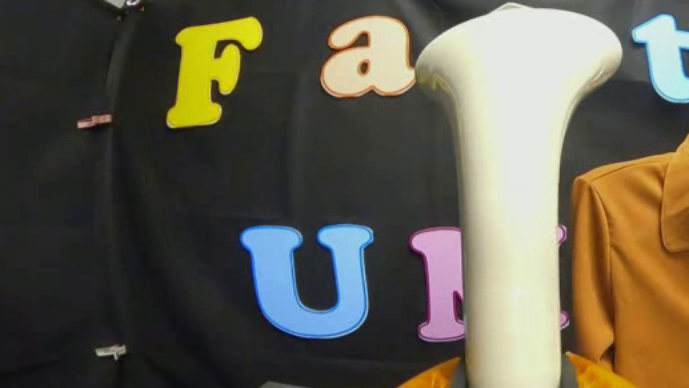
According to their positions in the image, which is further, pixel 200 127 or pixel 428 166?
pixel 200 127

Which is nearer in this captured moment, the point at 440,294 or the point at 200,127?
the point at 440,294

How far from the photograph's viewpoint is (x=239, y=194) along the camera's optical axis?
1.025 m

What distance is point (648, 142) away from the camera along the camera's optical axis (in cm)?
85.4

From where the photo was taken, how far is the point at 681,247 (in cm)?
36.3

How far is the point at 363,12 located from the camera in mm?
1008

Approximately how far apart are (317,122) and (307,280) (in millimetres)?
411

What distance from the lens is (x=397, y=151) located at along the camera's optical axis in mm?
974

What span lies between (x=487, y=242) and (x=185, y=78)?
1.093 metres

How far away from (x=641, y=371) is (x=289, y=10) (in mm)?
1117

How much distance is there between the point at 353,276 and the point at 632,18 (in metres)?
1.043

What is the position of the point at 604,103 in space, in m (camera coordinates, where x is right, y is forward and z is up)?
(0.607, 0.882, 0.252)

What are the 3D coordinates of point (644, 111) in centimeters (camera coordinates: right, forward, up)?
(71.6, 85.8, 23.4)

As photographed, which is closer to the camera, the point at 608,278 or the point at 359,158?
the point at 608,278

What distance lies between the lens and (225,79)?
103.3 centimetres

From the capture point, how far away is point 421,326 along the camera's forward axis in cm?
95.1

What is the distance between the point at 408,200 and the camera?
0.966 meters

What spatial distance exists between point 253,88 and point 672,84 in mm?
1061

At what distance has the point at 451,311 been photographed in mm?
939

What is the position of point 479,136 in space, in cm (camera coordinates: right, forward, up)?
(4.3, 13.5, 2.1)

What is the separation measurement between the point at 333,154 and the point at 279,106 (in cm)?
18.9
